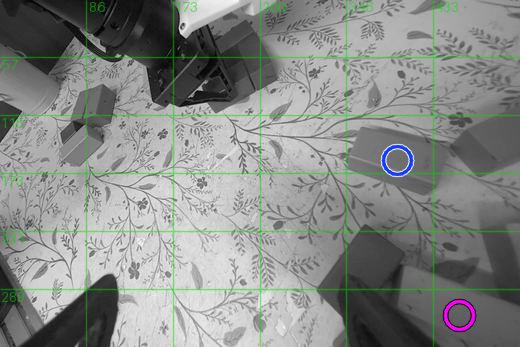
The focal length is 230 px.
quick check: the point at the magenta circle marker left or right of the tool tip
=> Looks like right.
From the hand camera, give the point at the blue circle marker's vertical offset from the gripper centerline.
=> 0.007 m up.
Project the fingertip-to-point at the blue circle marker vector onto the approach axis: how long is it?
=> 0.098 m more.
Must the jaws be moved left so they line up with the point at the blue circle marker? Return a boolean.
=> False
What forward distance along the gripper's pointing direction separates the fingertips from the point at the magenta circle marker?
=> About 0.022 m.
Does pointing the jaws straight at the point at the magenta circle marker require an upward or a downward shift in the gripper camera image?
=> Nudge it down.
